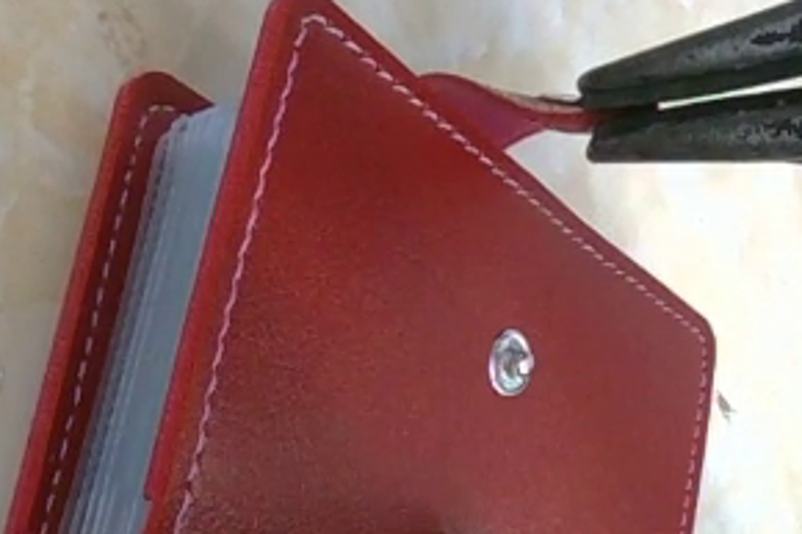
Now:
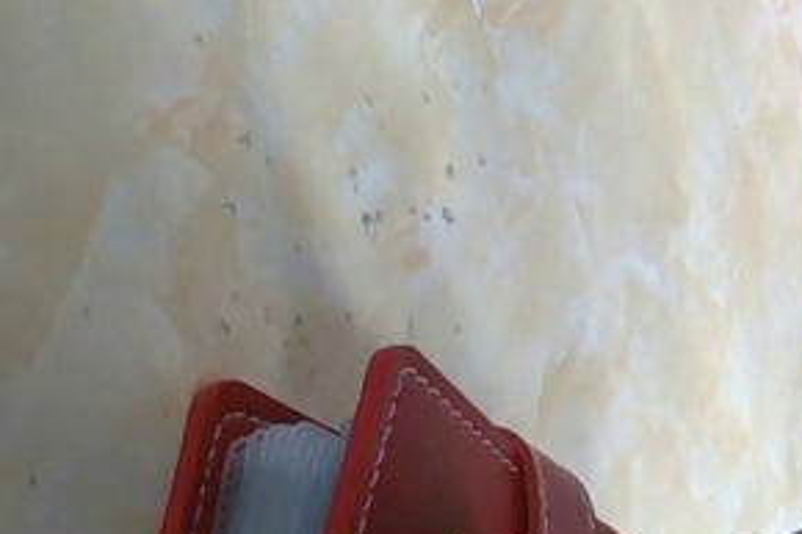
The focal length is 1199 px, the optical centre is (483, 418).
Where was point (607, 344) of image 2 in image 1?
[540, 41]
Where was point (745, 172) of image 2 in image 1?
out of view
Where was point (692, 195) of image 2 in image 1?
out of view
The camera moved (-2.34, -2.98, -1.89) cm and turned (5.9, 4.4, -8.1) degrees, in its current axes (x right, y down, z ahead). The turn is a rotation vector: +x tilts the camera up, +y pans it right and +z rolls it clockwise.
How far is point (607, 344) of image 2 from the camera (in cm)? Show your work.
Same point in image 1: (540, 41)
Lens distortion: small
Corrected for the turn = (540, 41) rotated by (-5.9, -4.4, 8.1) degrees = (490, 178)
Disparity in y = 178 - 344 = -166 px
Pixels from centre = 178 - 418 = -240 px
Depth = (focal length * move down - pixels from centre * move ahead) / disparity = (1199 * (-2.98) - (-240) * (-1.89)) / (-166) = (-3573.02 - 453.6) / (-166) = -4026.62 / (-166) = 24.3 cm
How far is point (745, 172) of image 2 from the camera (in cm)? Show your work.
Same point in image 1: out of view, so can't triangulate
Depth ~ 31.2 cm
